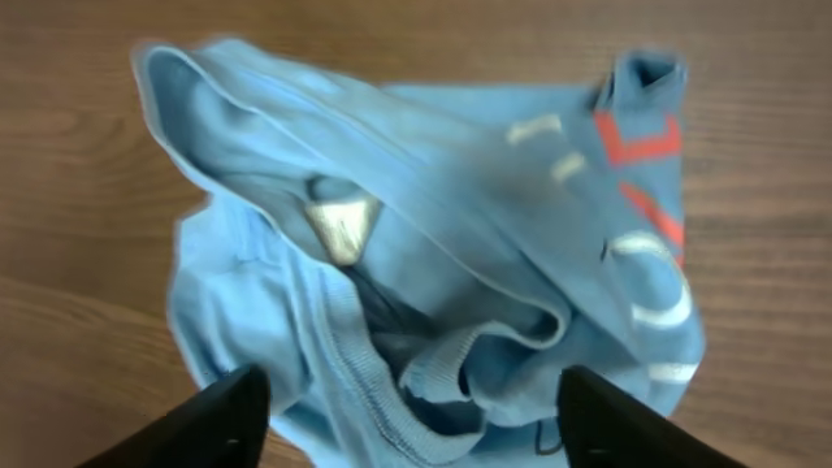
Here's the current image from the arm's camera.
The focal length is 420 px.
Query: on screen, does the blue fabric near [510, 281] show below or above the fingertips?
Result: above
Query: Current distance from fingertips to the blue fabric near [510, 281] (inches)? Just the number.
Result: 2.6
